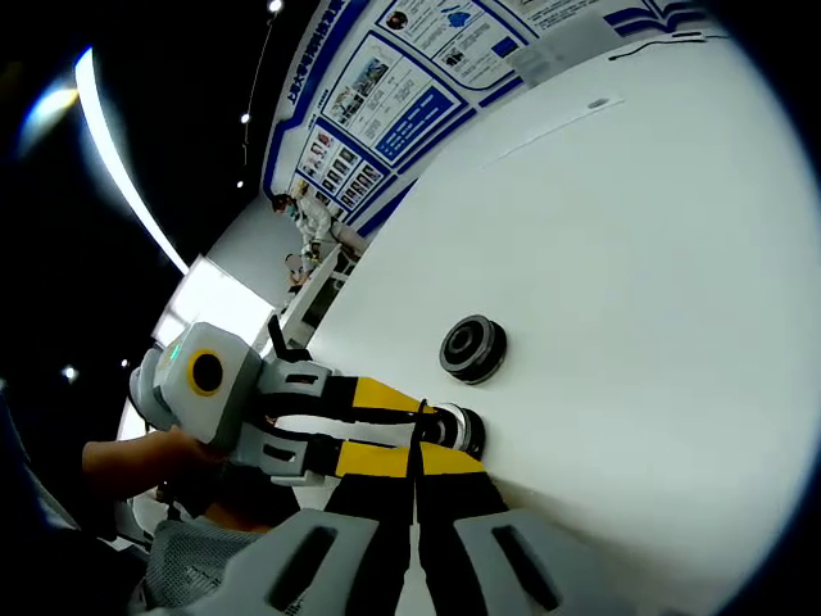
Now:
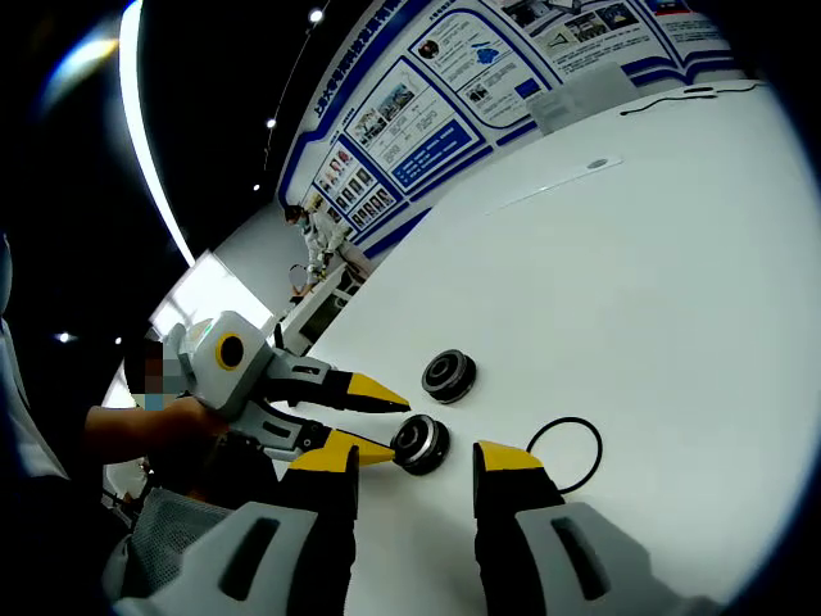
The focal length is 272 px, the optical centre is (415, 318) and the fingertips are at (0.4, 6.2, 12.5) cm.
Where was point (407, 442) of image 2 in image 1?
[433, 441]
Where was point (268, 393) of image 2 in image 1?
[265, 409]
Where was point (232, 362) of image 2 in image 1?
[211, 386]
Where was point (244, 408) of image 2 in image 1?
[239, 433]
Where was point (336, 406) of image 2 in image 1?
[344, 419]
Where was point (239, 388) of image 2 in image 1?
[227, 413]
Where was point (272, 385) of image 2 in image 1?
[266, 401]
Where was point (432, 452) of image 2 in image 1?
[468, 449]
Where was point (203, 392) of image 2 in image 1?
[186, 425]
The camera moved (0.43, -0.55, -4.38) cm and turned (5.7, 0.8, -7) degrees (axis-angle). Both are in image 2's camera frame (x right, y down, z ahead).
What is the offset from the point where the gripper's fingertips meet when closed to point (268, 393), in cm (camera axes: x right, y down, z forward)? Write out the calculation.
Same point in image 1: (265, 409)
Lens distortion: too large to triangulate
Estimated depth ≈ 20.3 cm
Right of the camera ≈ -12.6 cm
Down from the camera ≈ 6.4 cm
From the fingertips = (right, down, depth) − fingertips = (-12.6, 6.4, 20.3) − (0.4, 6.2, 12.5) = (-13.0, 0.2, 7.8) cm
Between the fingers? no
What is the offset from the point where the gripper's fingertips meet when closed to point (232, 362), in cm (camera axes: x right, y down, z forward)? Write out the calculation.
Same point in image 1: (211, 386)
Lens distortion: too large to triangulate
Estimated depth ≈ 16.5 cm
Right of the camera ≈ -13.4 cm
Down from the camera ≈ 3.2 cm
From the fingertips = (right, down, depth) − fingertips = (-13.4, 3.2, 16.5) − (0.4, 6.2, 12.5) = (-13.8, -3.0, 4.0) cm
Between the fingers? no
